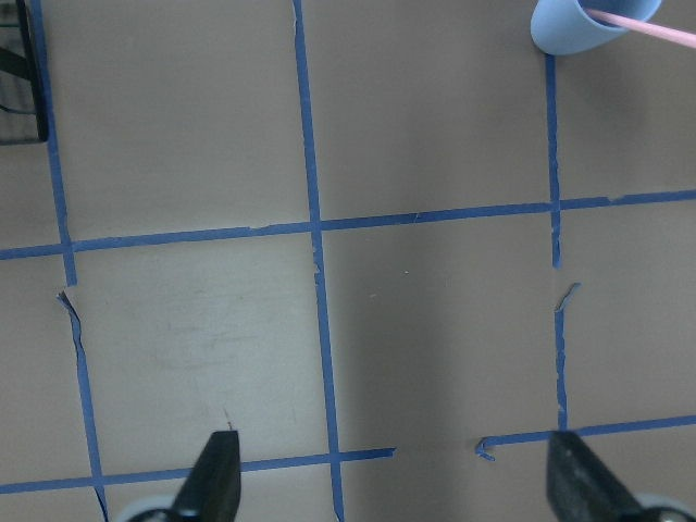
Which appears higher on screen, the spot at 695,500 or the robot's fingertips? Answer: the robot's fingertips
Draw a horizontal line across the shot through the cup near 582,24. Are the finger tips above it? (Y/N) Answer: N
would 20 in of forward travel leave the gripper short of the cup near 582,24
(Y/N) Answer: N
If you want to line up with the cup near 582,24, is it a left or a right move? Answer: right
